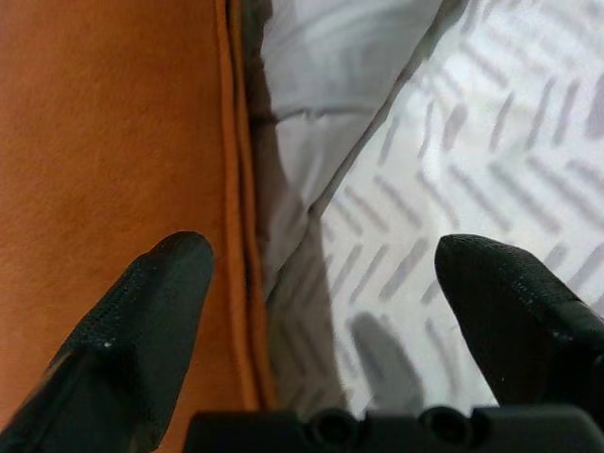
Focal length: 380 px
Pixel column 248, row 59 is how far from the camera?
22.3 cm from the camera.
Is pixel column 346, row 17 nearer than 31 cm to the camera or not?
Yes
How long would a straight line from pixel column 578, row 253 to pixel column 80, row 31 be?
Roughly 22.6 cm.
